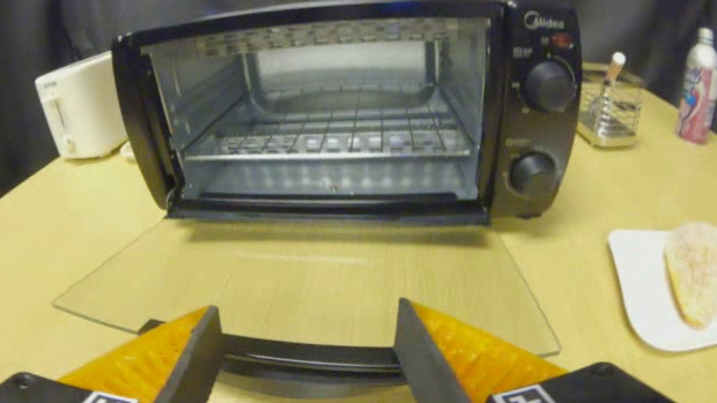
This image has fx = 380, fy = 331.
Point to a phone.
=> phone not found
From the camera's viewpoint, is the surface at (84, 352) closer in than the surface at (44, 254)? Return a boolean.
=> true
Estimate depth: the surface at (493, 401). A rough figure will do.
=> ~8 cm
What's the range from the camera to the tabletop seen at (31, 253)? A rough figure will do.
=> ~29 cm
